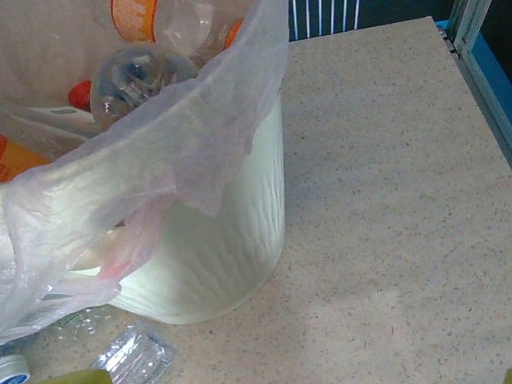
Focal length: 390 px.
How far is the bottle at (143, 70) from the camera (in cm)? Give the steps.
Physical size ≈ 5.1 cm
Endpoints: (90, 102), (175, 52)
Apparent size = sqrt((175 - 90)^2 + (102 - 52)^2) = 99 px
Distance from the camera = focal length * physical size / apparent size = 390 * 5.1 / 99 = 20.1 cm
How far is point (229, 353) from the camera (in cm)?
40.5
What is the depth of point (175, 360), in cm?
40.6
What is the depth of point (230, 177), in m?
0.18
